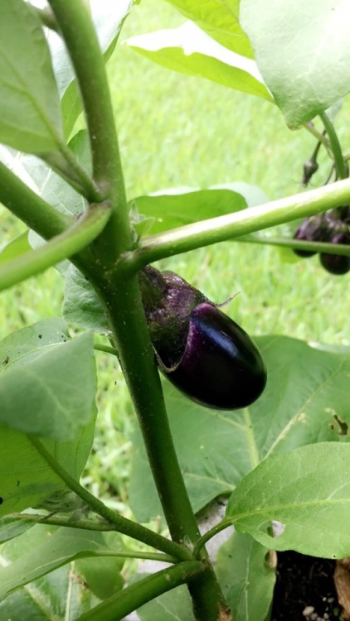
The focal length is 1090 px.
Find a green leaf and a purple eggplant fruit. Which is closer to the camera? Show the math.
Green leaf: pixel (200, 58), depth ≈ 70.2 cm
Purple eggplant fruit: pixel (201, 344), depth ≈ 57.4 cm
Depths: 57.4 < 70.2
Answer: purple eggplant fruit
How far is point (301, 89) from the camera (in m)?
0.488
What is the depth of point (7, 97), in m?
0.458
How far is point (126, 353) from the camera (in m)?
0.547
